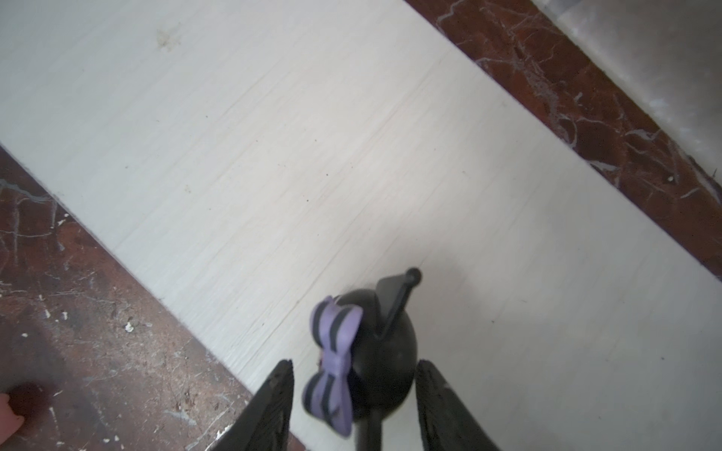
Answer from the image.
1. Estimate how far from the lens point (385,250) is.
From the viewpoint of this photo, point (385,250) is 0.128 metres away.
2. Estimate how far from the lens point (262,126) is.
From the viewpoint of this photo, point (262,126) is 0.132 metres away.
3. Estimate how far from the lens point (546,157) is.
From the viewpoint of this photo, point (546,157) is 0.142 metres away.
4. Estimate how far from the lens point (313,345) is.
From the viewpoint of this photo, point (313,345) is 0.120 metres away.
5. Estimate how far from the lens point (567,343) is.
From the viewpoint of this photo, point (567,343) is 0.129 metres away.
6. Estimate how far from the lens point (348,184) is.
From the viewpoint of this photo, point (348,184) is 0.131 metres away.
